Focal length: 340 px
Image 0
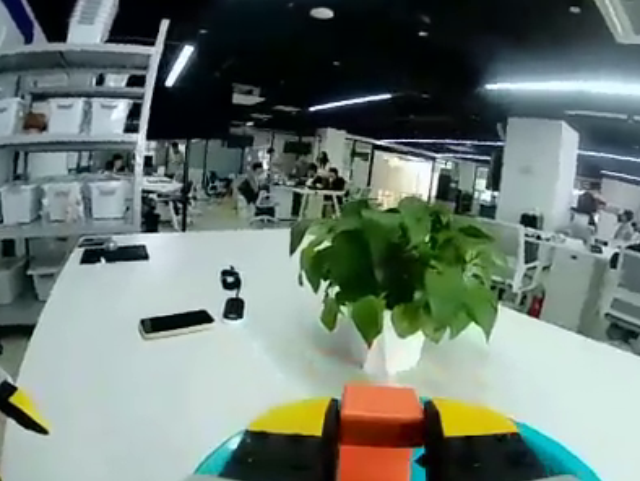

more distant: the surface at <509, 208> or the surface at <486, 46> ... the surface at <509, 208>
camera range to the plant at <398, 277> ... 0.49 metres
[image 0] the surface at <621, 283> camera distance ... 1.70 metres
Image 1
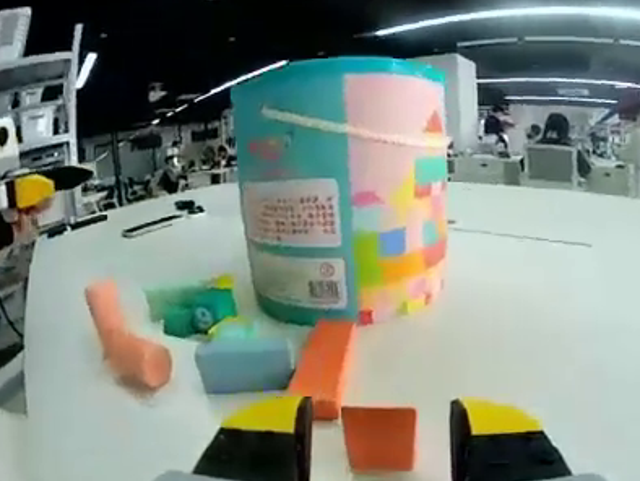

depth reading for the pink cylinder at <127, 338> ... 0.21 metres
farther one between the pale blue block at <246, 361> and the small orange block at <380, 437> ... the pale blue block
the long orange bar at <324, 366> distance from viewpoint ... 0.19 metres
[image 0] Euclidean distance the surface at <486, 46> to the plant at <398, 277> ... 3.47 metres
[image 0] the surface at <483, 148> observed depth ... 5.38 metres
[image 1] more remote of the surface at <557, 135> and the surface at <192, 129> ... the surface at <192, 129>
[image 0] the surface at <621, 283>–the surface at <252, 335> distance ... 2.48 metres
